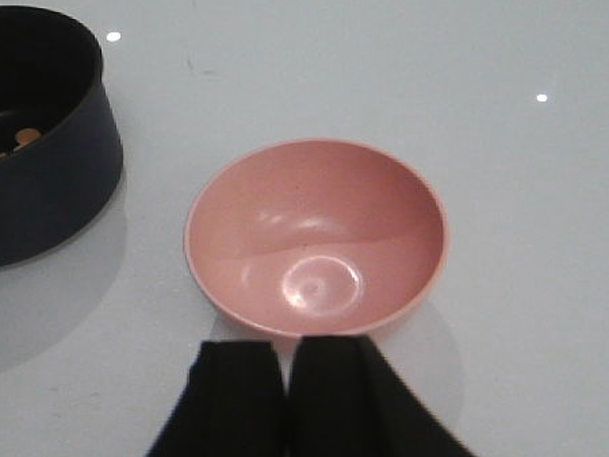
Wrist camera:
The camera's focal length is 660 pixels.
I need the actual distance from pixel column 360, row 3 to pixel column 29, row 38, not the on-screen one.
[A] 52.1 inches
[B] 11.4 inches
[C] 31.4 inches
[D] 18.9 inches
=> [B]
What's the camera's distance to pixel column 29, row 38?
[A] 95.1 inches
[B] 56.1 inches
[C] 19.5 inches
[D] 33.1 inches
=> [C]
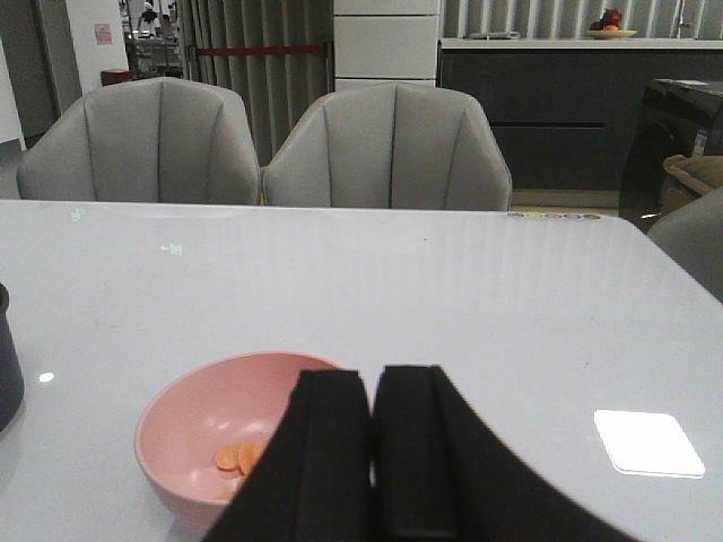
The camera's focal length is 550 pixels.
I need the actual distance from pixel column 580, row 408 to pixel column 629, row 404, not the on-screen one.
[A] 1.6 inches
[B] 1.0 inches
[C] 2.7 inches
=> [A]
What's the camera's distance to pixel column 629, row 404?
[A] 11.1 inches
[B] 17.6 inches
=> [B]
